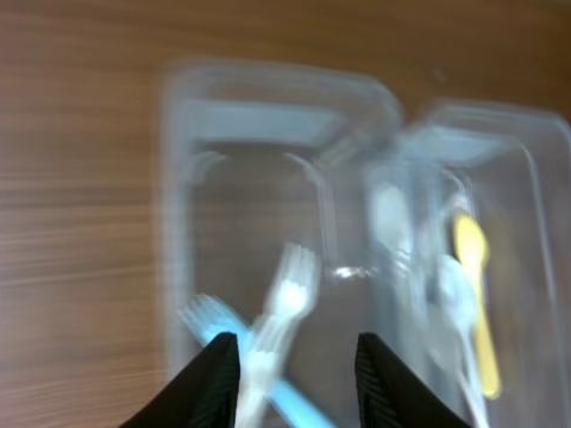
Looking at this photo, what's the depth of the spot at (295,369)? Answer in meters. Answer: 0.285 meters.
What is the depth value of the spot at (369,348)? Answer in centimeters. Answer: 8.2 centimeters.
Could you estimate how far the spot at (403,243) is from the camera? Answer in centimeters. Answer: 32.7 centimeters.
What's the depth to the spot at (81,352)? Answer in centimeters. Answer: 24.9 centimeters.
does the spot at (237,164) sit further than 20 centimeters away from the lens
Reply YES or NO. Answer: YES.
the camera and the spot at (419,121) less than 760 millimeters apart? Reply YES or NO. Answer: YES.
